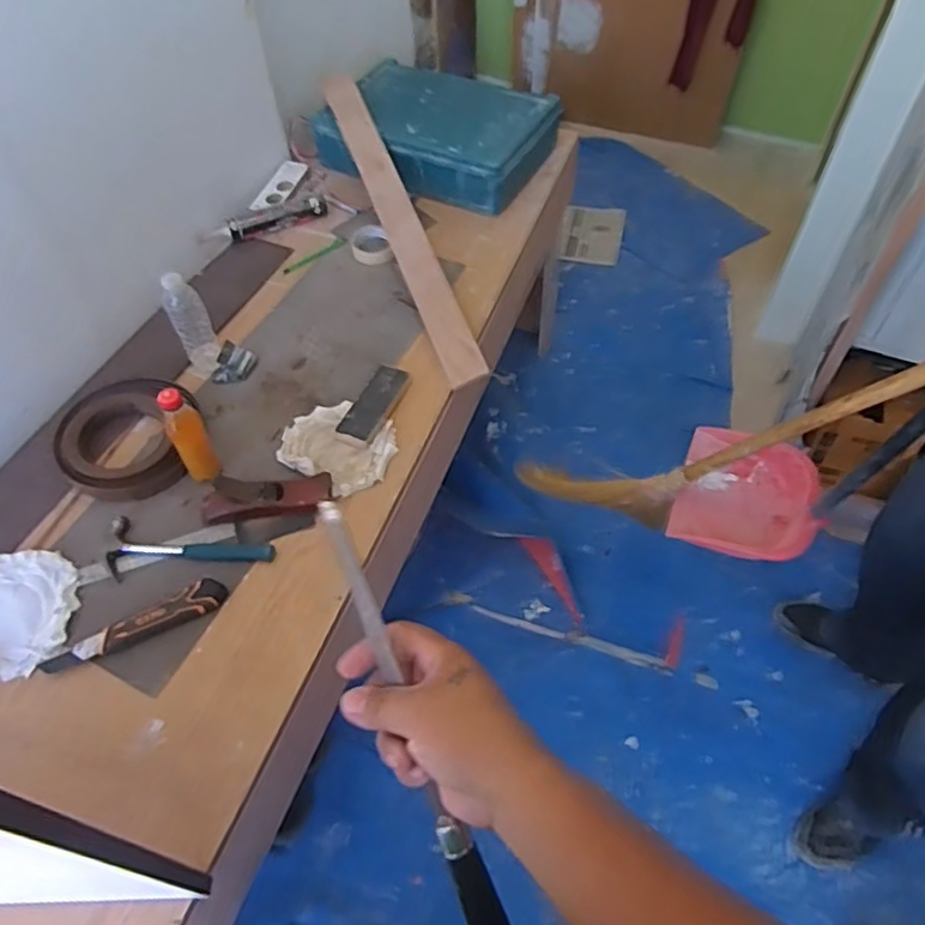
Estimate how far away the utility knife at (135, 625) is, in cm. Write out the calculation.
Opposite edges: (49, 673), (225, 586)
Real size across the view ≈ 26.1 cm
Size in the image = √((225 − 49)² + (673 − 586)²) = 196 px
Focal length ≈ 680 px
Distance from the camera = focal length × real size ÷ size in the image = 680 × 26.1 ÷ 196 = 90.6 cm
